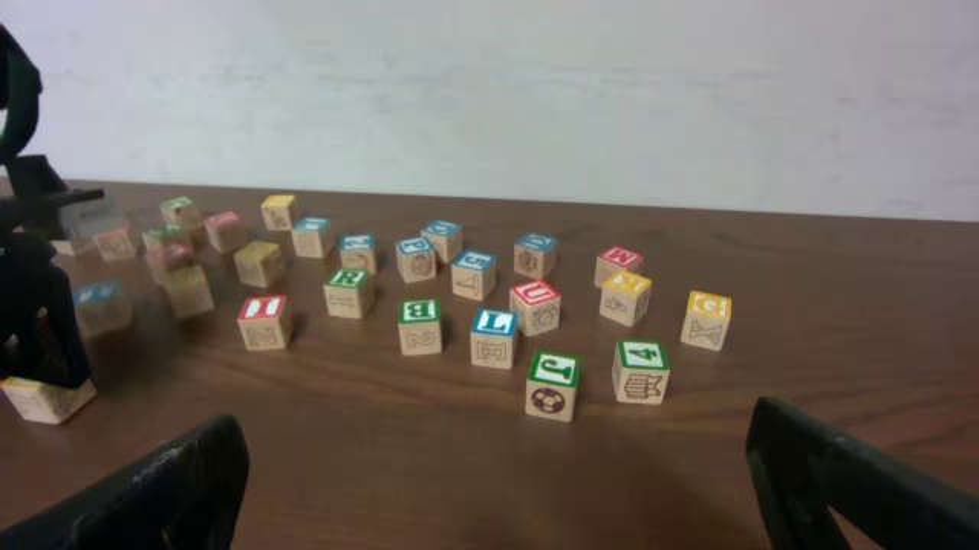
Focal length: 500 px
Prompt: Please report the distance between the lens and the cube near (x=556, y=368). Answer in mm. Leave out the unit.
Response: 316

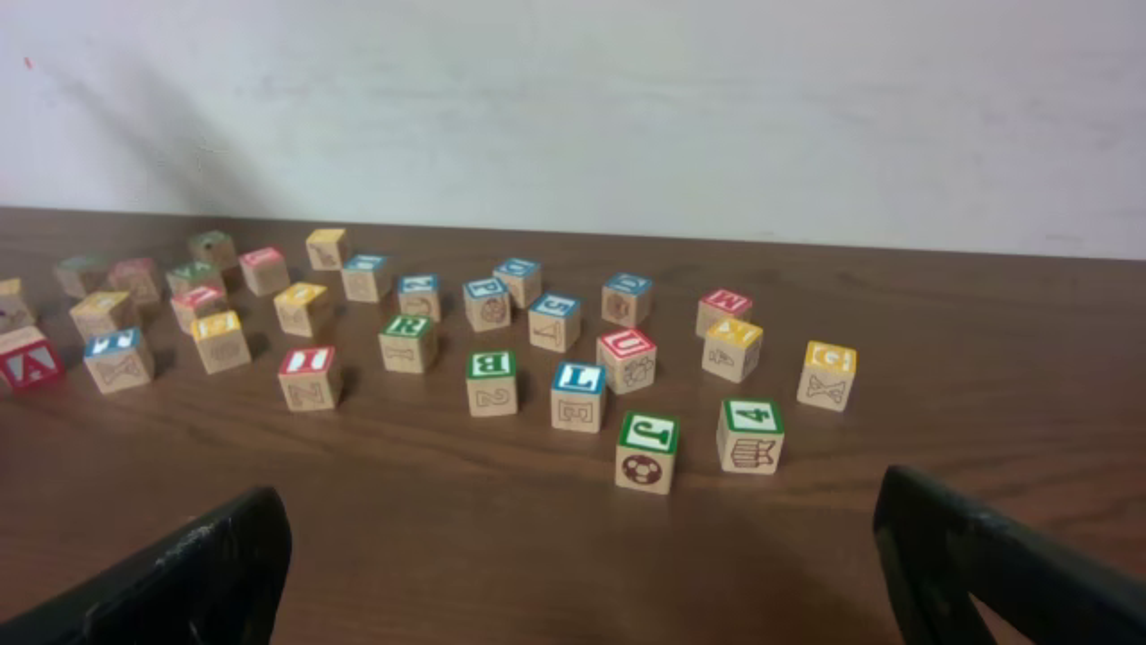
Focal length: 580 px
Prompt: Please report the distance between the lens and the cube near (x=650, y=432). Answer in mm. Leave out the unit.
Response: 315

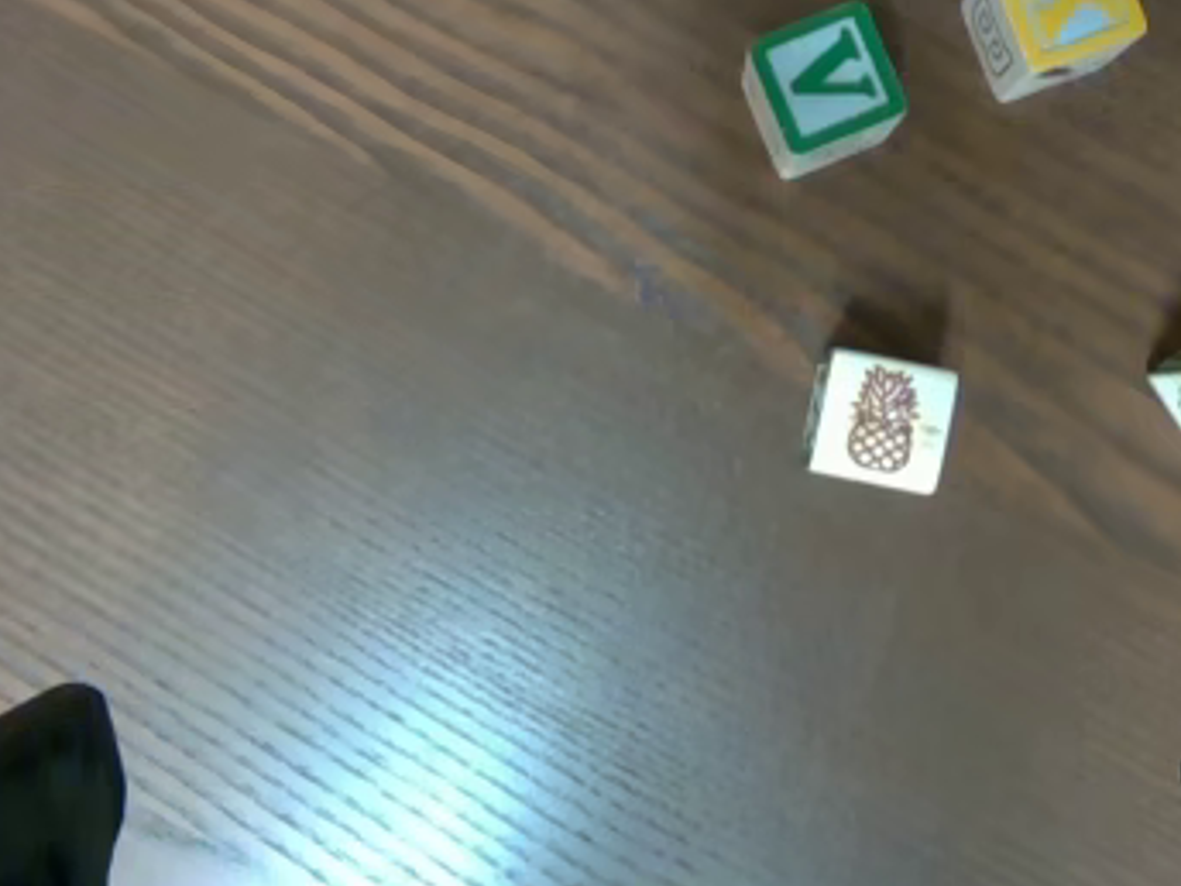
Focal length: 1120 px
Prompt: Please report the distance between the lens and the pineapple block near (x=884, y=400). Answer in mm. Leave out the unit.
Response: 262

